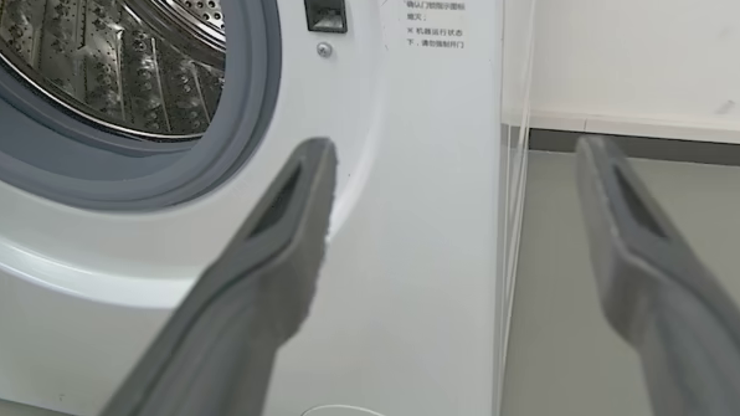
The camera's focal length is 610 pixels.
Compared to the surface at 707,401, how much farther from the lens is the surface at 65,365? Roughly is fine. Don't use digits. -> fifty-six centimetres
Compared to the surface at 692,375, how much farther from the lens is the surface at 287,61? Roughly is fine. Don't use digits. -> twenty-nine centimetres
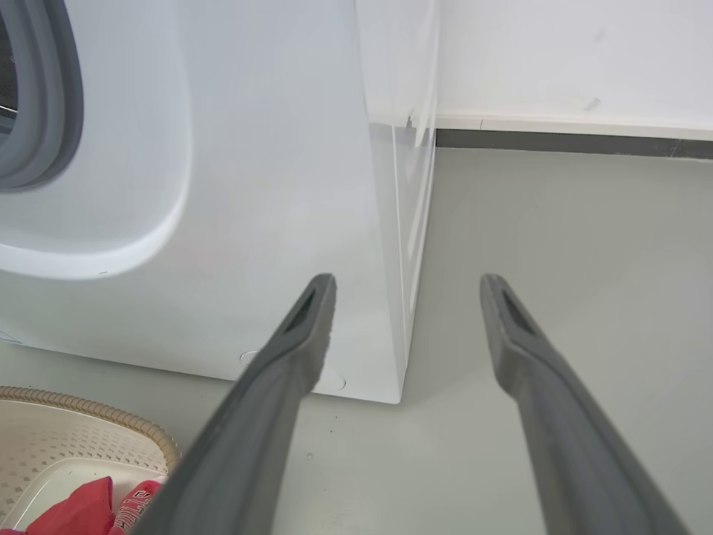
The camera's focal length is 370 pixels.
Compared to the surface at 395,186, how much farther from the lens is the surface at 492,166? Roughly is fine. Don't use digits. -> fifty centimetres
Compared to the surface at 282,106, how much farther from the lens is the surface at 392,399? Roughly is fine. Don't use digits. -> twenty-six centimetres
